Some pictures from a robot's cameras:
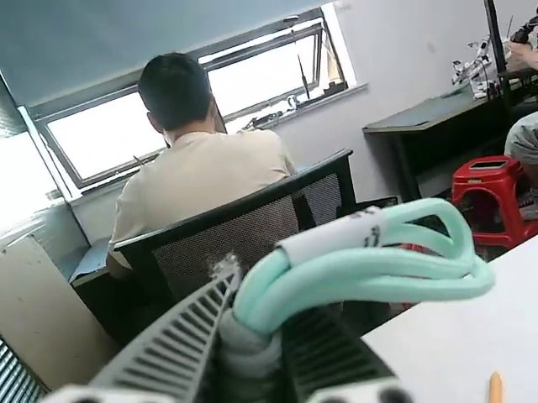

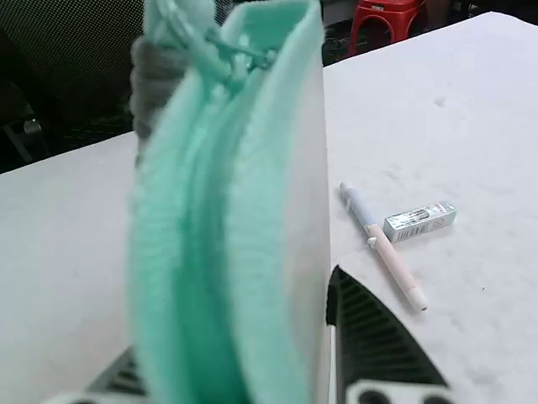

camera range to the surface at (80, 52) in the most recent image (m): 0.61
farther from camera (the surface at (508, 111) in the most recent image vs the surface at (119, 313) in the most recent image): surface at (508, 111) in the most recent image
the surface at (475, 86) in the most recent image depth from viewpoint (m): 0.48
